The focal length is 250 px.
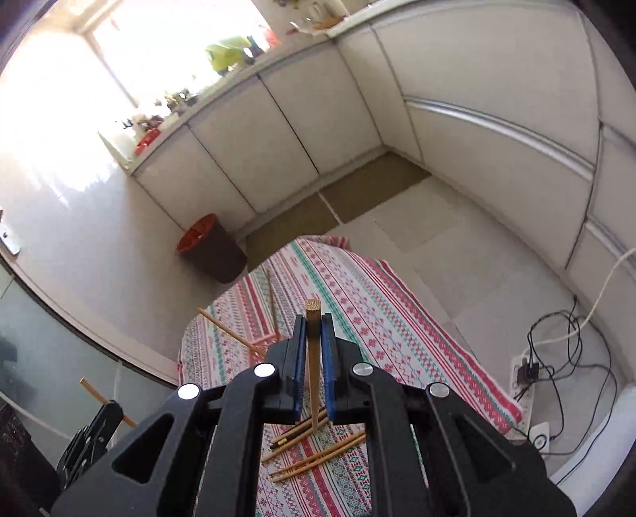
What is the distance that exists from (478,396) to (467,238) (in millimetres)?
612

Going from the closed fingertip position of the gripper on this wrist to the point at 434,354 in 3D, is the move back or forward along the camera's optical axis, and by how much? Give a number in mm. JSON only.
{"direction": "forward", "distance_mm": 207}

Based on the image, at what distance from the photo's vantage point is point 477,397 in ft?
0.84

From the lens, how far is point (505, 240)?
2.079 ft

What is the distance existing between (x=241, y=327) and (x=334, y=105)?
108.1 centimetres

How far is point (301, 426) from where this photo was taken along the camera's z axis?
35.5cm

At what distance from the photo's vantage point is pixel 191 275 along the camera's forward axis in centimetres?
113.4

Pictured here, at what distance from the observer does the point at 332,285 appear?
53.6 cm

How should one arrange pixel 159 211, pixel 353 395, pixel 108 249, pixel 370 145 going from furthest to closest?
pixel 370 145 > pixel 159 211 > pixel 108 249 > pixel 353 395

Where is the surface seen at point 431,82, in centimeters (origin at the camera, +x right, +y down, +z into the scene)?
(35.3, -54.4, 52.5)

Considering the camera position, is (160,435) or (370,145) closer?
(160,435)

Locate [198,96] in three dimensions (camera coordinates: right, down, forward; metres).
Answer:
(-0.707, -1.026, 1.128)

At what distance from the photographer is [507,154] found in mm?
435

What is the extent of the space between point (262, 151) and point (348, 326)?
0.99m

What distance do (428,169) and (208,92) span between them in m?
1.41

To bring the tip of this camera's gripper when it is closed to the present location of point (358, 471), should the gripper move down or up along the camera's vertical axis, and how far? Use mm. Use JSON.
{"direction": "down", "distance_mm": 279}

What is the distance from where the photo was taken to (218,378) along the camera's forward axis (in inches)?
20.19

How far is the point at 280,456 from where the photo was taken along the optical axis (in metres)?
0.33

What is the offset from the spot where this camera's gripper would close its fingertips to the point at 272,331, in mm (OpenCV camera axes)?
(-93, 119, 404)

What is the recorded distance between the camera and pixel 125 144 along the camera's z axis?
0.93m

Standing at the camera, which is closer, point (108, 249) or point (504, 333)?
point (504, 333)

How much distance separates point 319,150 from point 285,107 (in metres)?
0.29

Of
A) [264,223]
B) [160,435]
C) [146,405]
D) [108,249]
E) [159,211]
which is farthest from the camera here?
[264,223]

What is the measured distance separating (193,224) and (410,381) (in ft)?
4.25

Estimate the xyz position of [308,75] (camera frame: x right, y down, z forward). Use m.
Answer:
(-0.024, -0.879, 0.908)

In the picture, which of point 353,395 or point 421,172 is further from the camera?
point 421,172

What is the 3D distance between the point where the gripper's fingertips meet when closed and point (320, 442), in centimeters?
32.6
